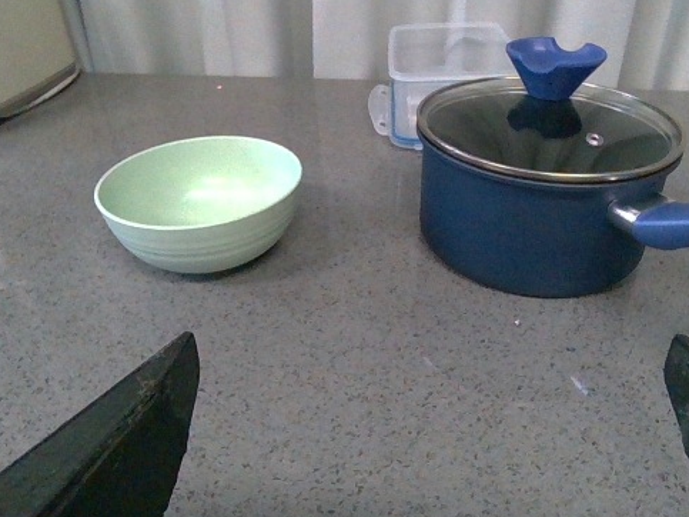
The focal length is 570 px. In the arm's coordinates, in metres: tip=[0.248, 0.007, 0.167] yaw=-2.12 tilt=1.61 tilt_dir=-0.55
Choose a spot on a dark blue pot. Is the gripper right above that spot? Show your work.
Dark blue pot: pixel (548, 187)
Spot straight below the gripper: below the picture
Gap right in the picture: about 0.085 m
Gap up in the picture: about 0.208 m
Picture right, in the arm's axes = (cos(yaw), sin(yaw)) = (cos(-2.12), sin(-2.12)) = (-0.522, -0.853)
Picture up, in the arm's axes = (-sin(yaw), cos(yaw)) = (0.853, -0.522)
Move = gap right * picture right + gap up * picture up = 0.085 * (-0.522, -0.853) + 0.208 * (0.853, -0.522) = (0.133, -0.181) m
Goal = tip + move = (0.248, 0.007) + (0.133, -0.181) = (0.381, -0.174) m
Distance to move = sqrt(0.133^2 + (-0.181)^2) = 0.225 m
Lined up (within 0.02 m)? 0.225 >= 0.02, so no
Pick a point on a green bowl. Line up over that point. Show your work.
Green bowl: pixel (198, 200)
Spot straight below the gripper: below the picture
Gap right in the picture: about -0.147 m
Gap up in the picture: about 0.315 m
Picture right, in the arm's axes = (cos(yaw), sin(yaw)) = (cos(-2.12), sin(-2.12)) = (-0.522, -0.853)
Picture up, in the arm's axes = (-sin(yaw), cos(yaw)) = (0.853, -0.522)
Move = gap right * picture right + gap up * picture up = -0.147 * (-0.522, -0.853) + 0.315 * (0.853, -0.522) = (0.345, -0.039) m
Goal = tip + move = (0.248, 0.007) + (0.345, -0.039) = (0.593, -0.032) m
Distance to move = sqrt(0.345^2 + (-0.039)^2) = 0.347 m
Lined up to begin with (within 0.02 m)? 0.347 >= 0.02, so no
